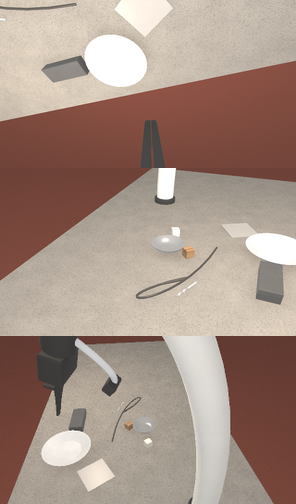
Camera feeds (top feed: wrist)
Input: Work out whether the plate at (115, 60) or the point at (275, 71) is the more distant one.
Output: The point at (275, 71), it's more distant.
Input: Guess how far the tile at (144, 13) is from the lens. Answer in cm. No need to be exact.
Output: Somewhere near 35 centimetres.
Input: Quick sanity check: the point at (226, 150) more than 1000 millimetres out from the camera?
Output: Yes
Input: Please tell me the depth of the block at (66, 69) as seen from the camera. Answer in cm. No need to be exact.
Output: Estimated at 44 centimetres.
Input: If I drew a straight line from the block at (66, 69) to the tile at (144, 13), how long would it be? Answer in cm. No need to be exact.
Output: It's about 28 centimetres.
